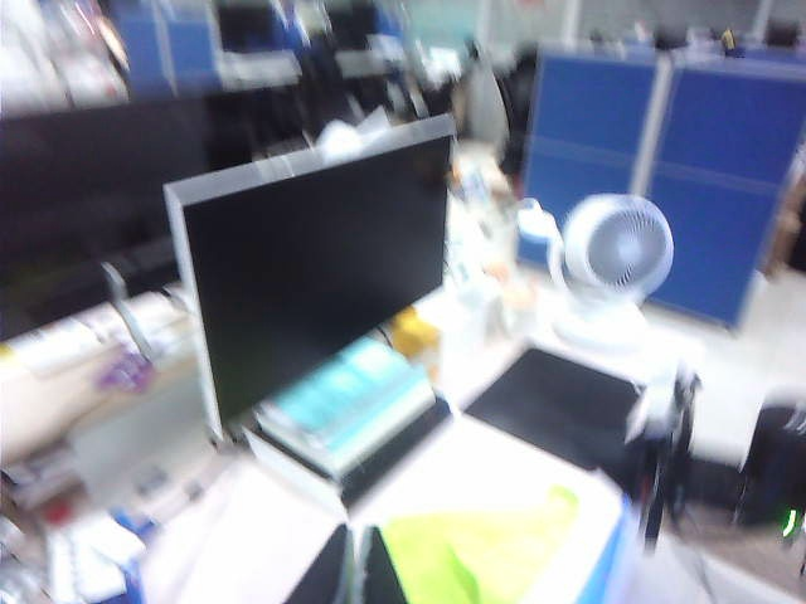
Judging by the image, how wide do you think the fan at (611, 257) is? Approximately 9.6 inches.
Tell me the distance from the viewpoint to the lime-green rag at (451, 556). Approximately 30.9 inches.
